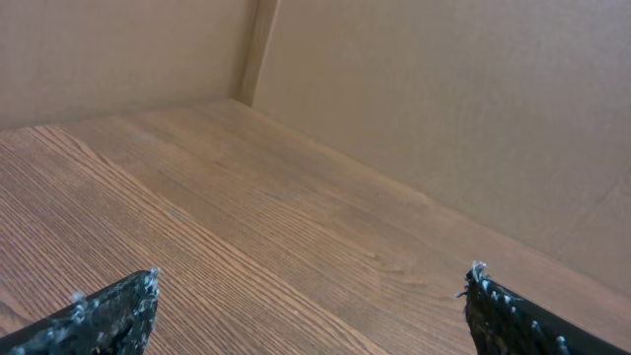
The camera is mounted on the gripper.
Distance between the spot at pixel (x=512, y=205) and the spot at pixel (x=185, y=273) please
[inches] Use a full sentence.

Measured in 3D, the distance from the spot at pixel (x=512, y=205) to the spot at pixel (x=185, y=273) is 20.7 in.

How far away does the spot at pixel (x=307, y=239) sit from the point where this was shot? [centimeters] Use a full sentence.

The spot at pixel (x=307, y=239) is at a depth of 39.8 cm.

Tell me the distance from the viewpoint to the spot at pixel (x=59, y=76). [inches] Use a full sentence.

The spot at pixel (x=59, y=76) is at a depth of 18.3 in.

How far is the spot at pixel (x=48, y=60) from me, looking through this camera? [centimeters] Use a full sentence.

Relative to the camera, the spot at pixel (x=48, y=60) sits at a depth of 44.7 cm.

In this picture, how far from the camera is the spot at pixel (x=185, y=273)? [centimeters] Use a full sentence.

The camera sees the spot at pixel (x=185, y=273) at a depth of 30.3 cm.

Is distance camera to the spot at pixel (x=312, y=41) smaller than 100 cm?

Yes.

